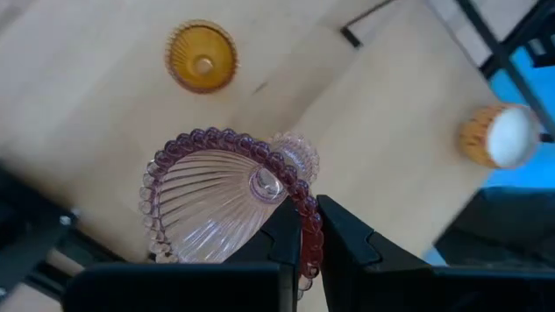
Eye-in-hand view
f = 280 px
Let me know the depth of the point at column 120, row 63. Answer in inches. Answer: approximately 13.2 in
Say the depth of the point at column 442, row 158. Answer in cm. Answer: approximately 28.1 cm
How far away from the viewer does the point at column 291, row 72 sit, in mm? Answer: approximately 382 mm
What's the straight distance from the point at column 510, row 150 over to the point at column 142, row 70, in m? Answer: approximately 0.401 m
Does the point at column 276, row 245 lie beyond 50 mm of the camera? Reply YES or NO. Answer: YES
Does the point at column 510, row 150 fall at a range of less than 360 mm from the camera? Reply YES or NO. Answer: YES
